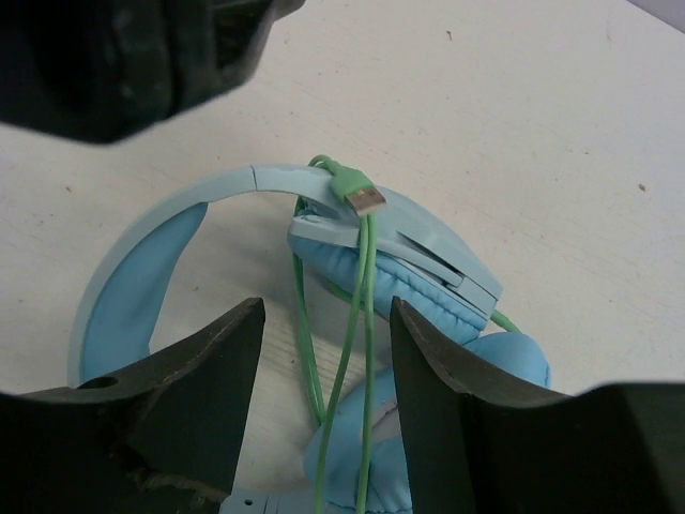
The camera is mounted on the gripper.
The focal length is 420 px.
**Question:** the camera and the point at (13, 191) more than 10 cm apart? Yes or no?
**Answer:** yes

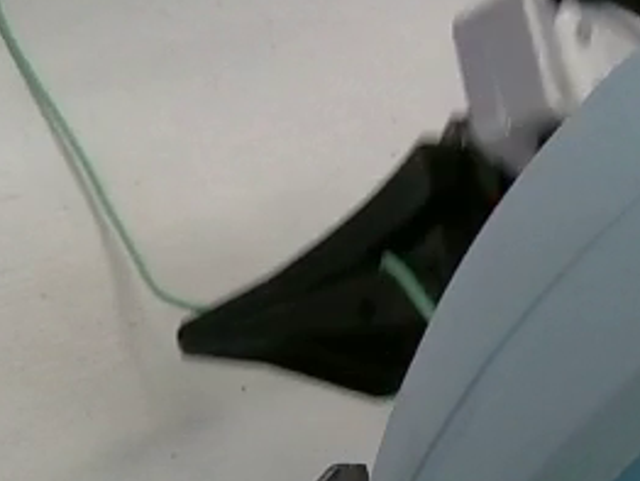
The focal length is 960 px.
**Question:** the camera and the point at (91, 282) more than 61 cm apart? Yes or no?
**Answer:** no

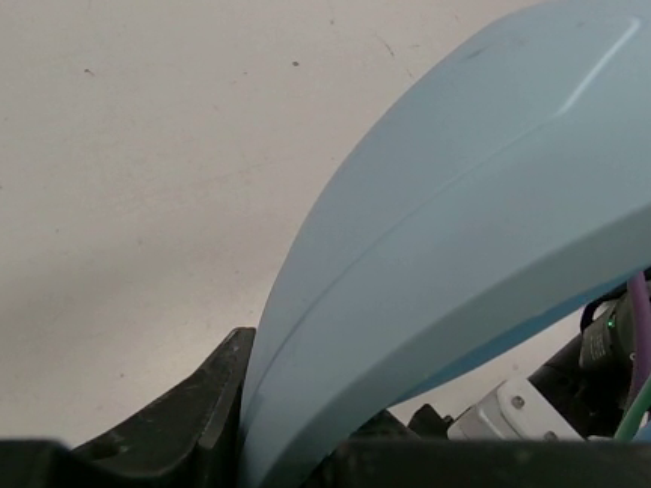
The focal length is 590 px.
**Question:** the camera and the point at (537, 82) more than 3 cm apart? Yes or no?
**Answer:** yes

